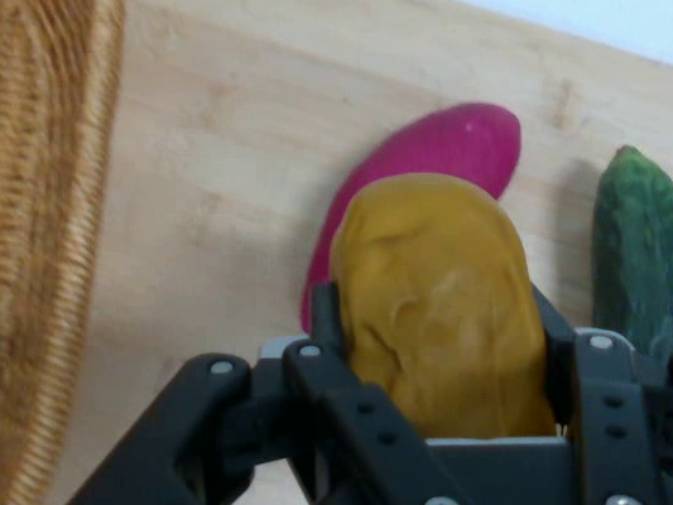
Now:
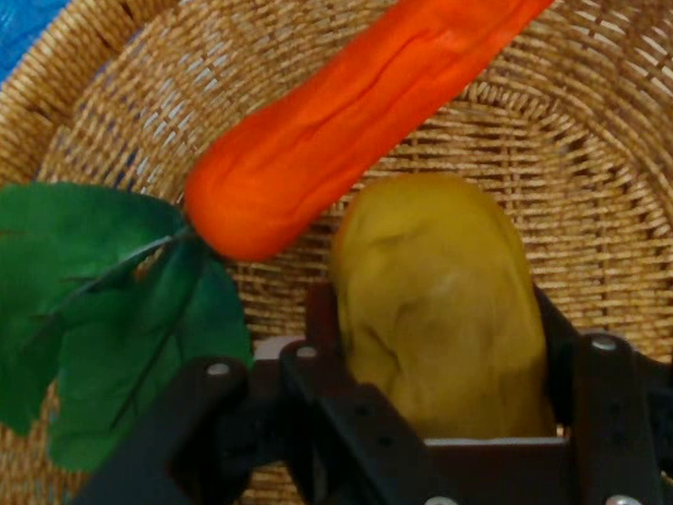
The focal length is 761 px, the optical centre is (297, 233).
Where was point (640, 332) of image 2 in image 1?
[4, 133]
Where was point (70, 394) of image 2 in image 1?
out of view
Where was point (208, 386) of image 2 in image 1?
on the gripper
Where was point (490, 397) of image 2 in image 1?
moved
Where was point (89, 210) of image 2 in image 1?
out of view
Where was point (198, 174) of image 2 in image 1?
out of view
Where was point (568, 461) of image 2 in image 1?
on the gripper
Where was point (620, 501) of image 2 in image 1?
on the gripper
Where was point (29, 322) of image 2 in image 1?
out of view
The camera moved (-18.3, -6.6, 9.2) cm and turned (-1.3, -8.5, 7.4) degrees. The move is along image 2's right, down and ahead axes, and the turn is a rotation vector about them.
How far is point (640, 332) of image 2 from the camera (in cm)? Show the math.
Same point in image 1: (4, 133)
Lens distortion: small
Corrected for the turn = (4, 133) rotated by (1.3, 8.5, -7.4) degrees = (116, 150)
Disparity in x = 116 - 640 = -524 px
Pixels from centre = 116 - 297 = -181 px
Depth = (focal length × move right - pixels from centre × move ahead) / disparity = (761 × (-18.3) - (-181) × 9.2) / (-524) = (-13926.3 - (-1665.2)) / (-524) = -12261.1 / (-524) = 23.4 cm
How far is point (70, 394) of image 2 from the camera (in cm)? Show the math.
Same point in image 1: out of view, so can't triangulate
Depth ≈ 24.4 cm
